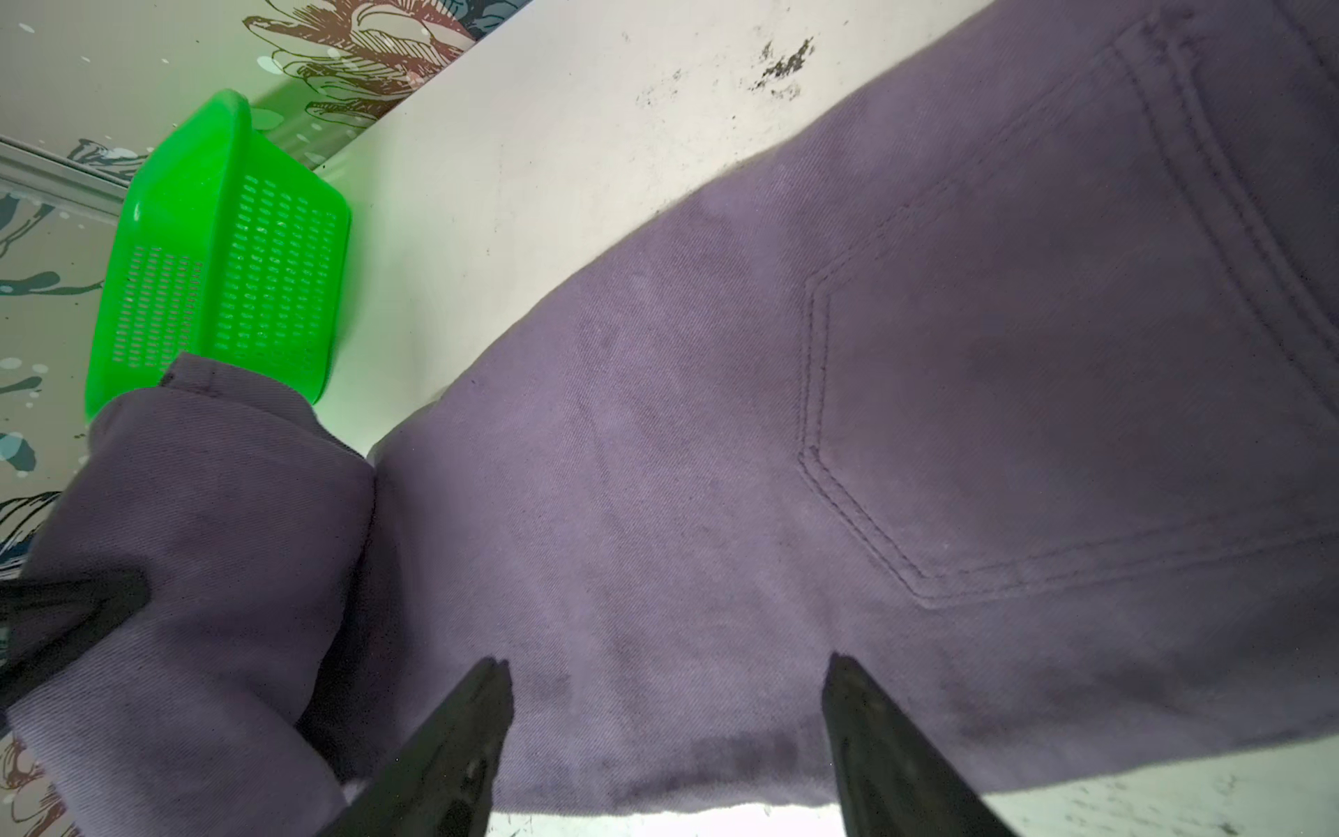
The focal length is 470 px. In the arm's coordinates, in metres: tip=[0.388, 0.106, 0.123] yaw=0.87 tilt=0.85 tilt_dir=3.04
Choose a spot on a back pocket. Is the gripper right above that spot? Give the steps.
Back pocket: at (1050, 398)
Spot straight below the gripper: (804, 610)
Gap right in the image: about 0.079 m
Gap up in the image: about 0.065 m
Image right, in the arm's axes = (cos(yaw), sin(yaw)) = (cos(0.87), sin(0.87)) = (0.645, 0.764)
Image up, in the arm's axes = (-sin(yaw), cos(yaw)) = (-0.764, 0.645)
Move = gap right * image right + gap up * image up = 0.079 * (0.645, 0.764) + 0.065 * (-0.764, 0.645) = (0.001, 0.102) m
Goal = tip + move = (0.388, 0.106) + (0.001, 0.102) = (0.389, 0.208) m
Length of the move = sqrt(0.001^2 + 0.102^2) = 0.102 m
Lined up (within 0.02 m)? 0.102 >= 0.02, so no
